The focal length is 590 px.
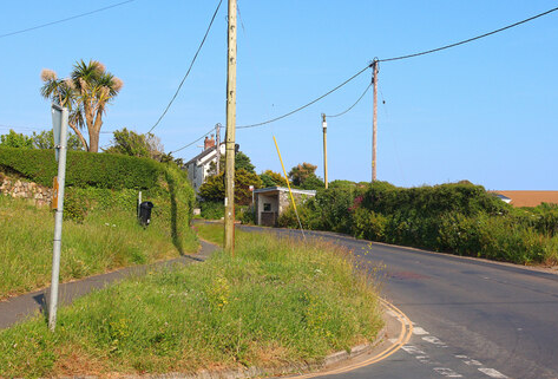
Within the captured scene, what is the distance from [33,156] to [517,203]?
55.8 metres

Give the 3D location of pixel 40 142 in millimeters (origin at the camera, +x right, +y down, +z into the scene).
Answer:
(-20085, -3970, 49041)

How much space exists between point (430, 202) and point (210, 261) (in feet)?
69.4

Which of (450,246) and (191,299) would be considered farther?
(450,246)

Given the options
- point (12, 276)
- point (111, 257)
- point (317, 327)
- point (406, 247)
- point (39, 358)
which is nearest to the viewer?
point (39, 358)

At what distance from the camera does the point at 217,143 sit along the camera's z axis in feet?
226

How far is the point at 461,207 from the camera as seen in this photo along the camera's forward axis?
29794 millimetres

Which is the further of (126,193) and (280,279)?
(126,193)

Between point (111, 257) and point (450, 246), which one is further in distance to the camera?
point (450, 246)

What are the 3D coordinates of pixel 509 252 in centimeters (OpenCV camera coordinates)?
(936, 254, 2476)

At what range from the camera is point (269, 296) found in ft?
31.0

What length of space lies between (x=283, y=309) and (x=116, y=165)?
1782 centimetres

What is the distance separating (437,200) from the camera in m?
31.4

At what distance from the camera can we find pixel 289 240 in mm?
16913

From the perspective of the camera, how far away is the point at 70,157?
2372 cm

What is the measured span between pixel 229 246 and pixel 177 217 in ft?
32.4

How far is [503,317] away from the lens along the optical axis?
11.9 m

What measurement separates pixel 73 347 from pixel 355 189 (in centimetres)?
3781

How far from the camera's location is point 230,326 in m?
7.94

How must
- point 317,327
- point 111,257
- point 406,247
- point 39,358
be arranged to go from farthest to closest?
point 406,247 > point 111,257 > point 317,327 > point 39,358

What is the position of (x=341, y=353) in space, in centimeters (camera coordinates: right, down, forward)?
(88, 233, 858)

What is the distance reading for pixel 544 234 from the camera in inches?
946

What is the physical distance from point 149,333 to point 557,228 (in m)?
20.6
